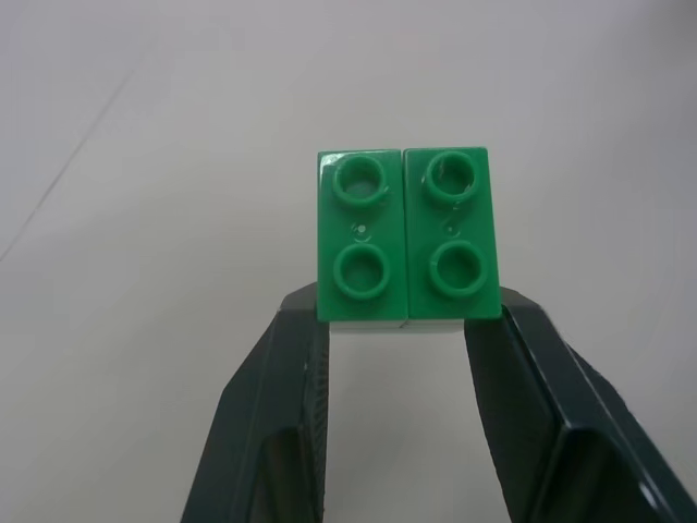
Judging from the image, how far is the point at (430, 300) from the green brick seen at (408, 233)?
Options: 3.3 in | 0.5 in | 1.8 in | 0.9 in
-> 0.5 in
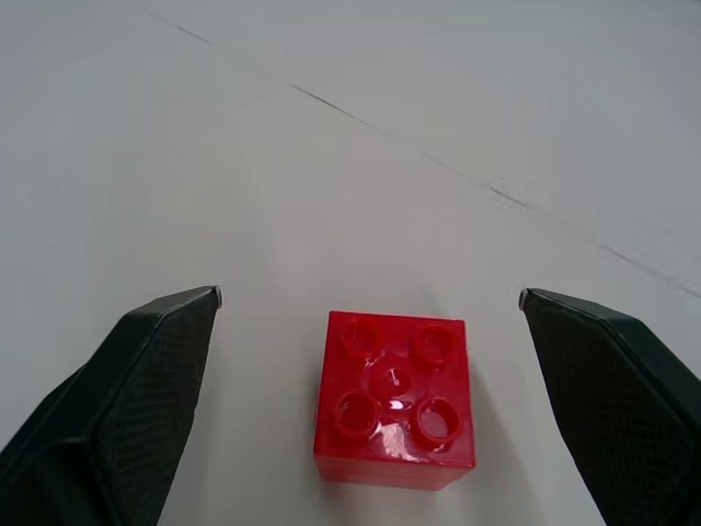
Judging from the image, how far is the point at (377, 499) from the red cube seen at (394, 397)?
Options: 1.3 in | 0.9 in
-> 1.3 in
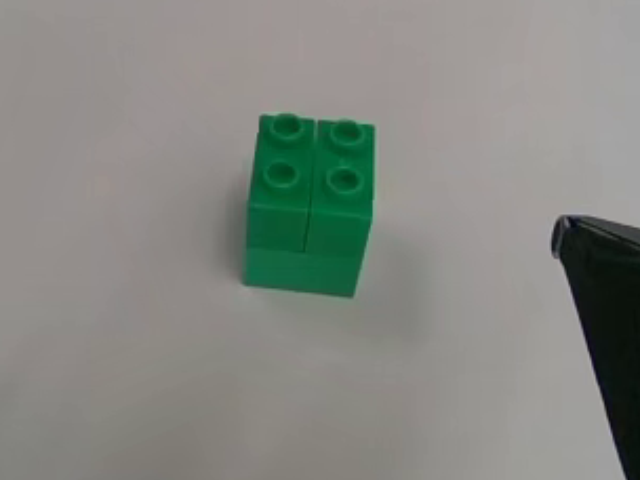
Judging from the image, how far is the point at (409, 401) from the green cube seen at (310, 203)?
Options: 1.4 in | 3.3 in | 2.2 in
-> 2.2 in
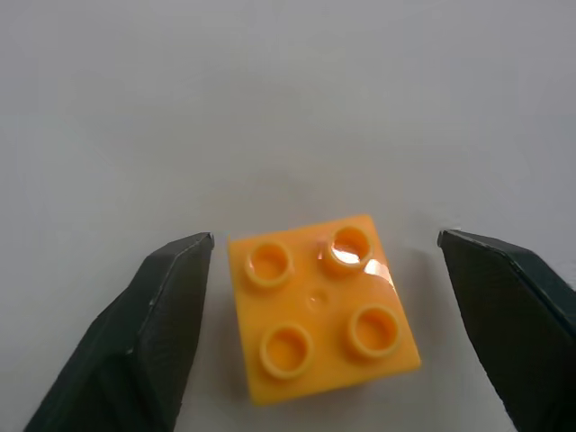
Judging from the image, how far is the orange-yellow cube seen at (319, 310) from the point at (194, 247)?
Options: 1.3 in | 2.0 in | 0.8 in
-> 1.3 in
